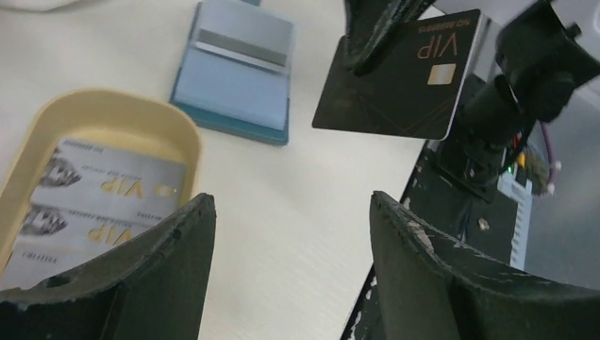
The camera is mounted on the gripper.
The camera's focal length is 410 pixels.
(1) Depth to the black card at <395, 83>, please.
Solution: 18.0 centimeters.
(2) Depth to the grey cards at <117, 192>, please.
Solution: 26.9 centimeters.
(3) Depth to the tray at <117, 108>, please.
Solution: 28.1 centimeters.
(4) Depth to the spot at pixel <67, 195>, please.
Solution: 25.6 centimeters.
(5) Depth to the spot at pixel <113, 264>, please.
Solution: 8.5 centimeters.
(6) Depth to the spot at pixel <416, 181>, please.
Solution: 39.4 centimeters.
